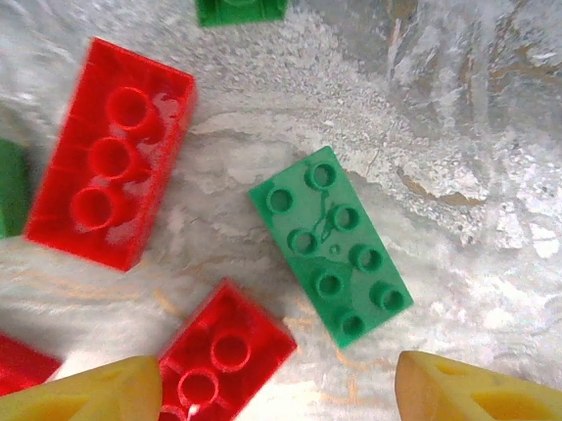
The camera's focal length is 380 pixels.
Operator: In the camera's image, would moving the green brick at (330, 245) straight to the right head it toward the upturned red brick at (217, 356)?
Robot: no
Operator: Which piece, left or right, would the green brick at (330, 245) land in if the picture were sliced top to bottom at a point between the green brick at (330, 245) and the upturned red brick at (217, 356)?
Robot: right
